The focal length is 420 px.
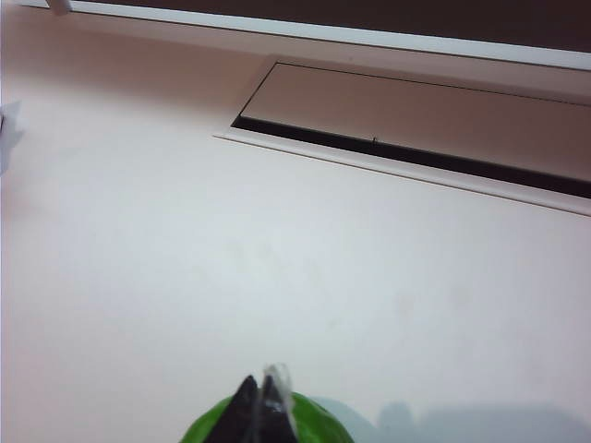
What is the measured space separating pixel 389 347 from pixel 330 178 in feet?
0.427

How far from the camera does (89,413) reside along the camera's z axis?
0.753 feet

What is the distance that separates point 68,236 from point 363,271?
21.3cm

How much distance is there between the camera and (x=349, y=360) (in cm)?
22.9

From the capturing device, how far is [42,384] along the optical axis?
0.794 feet

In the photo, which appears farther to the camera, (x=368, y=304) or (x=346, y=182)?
(x=346, y=182)

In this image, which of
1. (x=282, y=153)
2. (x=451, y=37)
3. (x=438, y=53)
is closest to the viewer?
(x=282, y=153)

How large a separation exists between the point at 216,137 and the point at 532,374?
0.275 meters

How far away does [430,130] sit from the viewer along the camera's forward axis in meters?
0.325

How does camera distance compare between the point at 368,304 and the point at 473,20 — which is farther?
the point at 473,20

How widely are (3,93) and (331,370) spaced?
17.25 inches

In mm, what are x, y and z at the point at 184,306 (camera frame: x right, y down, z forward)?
(-72, 54, 261)

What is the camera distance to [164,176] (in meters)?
0.331

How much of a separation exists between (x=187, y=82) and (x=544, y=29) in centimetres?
30.8

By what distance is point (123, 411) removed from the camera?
0.228 meters

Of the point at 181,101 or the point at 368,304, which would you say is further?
the point at 181,101

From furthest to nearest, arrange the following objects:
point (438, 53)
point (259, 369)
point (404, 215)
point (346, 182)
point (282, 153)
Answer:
point (438, 53) > point (282, 153) > point (346, 182) > point (404, 215) > point (259, 369)

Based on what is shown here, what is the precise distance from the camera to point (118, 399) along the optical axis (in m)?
0.232

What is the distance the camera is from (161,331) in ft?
0.829

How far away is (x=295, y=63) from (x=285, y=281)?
9.24 inches

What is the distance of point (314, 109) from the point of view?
0.357m

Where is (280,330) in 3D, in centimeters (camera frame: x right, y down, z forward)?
(-1.2, 6.4, 24.4)

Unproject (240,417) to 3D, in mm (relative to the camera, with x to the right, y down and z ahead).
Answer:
(-12, 40, 85)
